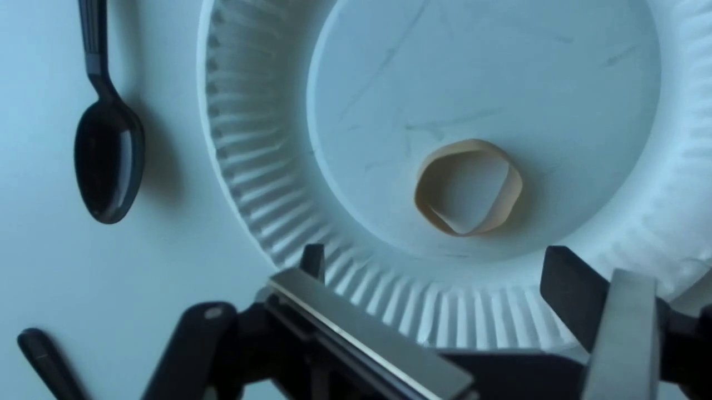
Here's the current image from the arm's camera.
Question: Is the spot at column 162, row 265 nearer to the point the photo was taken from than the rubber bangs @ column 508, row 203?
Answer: No

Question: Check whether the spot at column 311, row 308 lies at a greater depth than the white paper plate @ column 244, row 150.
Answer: No

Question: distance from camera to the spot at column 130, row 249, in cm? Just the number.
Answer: 21.8

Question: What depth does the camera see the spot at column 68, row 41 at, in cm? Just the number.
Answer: 18.4

